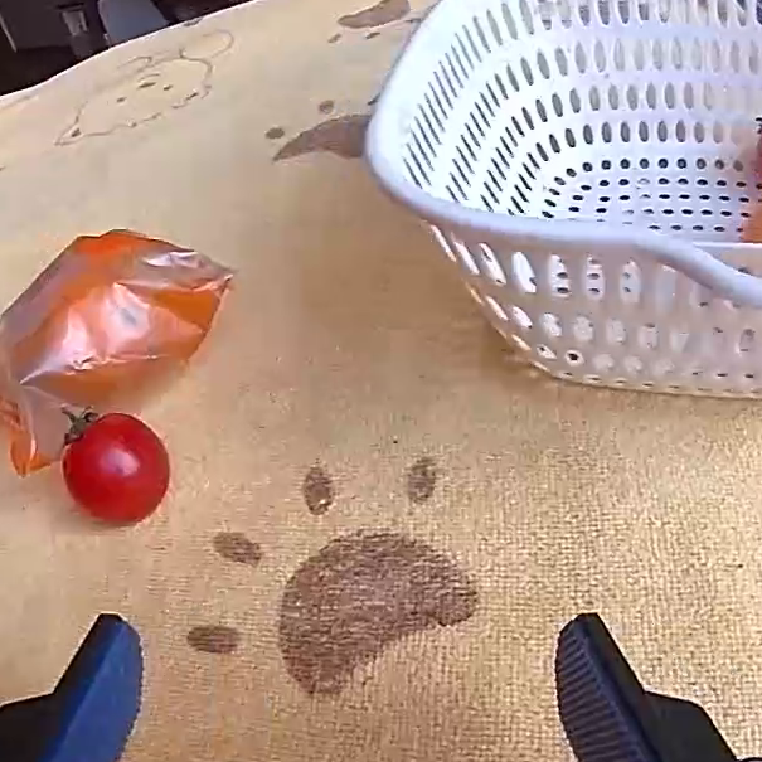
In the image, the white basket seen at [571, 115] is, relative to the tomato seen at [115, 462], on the right.
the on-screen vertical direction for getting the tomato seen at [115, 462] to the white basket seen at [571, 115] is up
